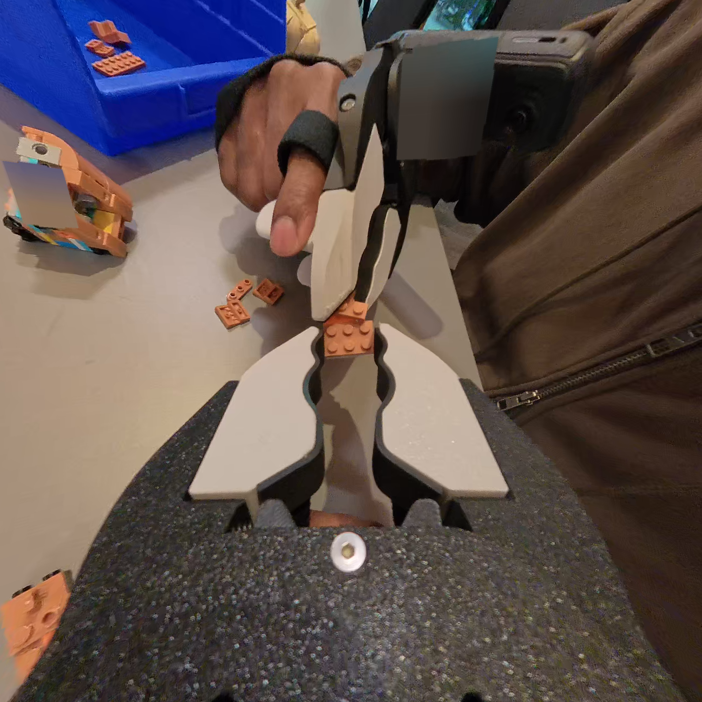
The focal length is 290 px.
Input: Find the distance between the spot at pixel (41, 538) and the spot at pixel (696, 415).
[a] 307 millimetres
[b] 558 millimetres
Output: [a]
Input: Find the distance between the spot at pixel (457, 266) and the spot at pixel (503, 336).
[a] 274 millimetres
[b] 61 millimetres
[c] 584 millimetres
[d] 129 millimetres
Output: [d]
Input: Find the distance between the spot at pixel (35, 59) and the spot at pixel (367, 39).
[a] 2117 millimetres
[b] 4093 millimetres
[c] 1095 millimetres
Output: [c]
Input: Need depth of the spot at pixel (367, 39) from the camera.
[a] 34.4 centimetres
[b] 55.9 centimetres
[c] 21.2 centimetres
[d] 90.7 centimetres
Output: [d]
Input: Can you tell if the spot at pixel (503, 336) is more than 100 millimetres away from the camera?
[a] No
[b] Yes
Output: [b]
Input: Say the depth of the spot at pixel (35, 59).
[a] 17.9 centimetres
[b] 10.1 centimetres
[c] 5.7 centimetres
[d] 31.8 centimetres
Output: [a]
